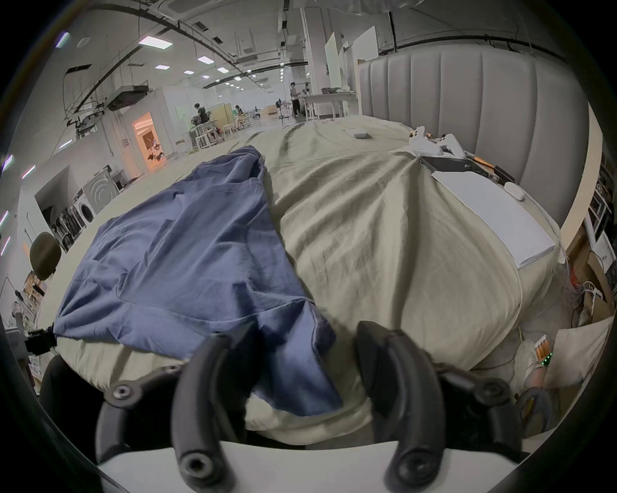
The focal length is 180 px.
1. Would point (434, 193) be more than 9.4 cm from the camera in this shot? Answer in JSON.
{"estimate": true}
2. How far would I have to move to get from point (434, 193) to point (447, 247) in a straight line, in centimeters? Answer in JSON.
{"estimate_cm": 11.2}
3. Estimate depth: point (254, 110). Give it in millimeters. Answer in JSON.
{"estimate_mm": 5124}
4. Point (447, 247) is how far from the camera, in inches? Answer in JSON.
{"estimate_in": 5.6}
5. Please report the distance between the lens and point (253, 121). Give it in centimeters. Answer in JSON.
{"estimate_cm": 533.9}
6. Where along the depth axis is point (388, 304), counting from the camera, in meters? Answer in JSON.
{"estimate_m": 0.112}
